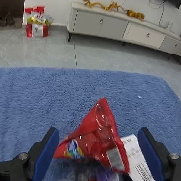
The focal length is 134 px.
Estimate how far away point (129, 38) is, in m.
1.51
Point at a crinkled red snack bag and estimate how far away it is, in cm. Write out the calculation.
Pixel: (98, 138)
Edges: (92, 159), (106, 99)
Apparent size = √((106 − 92)² + (159 − 99)²) = 62 px
Actual size ≈ 6.5 cm
Distance = focal length × actual size / apparent size = 134 × 6.5 / 62 = 14.0 cm
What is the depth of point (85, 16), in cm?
120.9
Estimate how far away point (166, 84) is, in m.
0.35
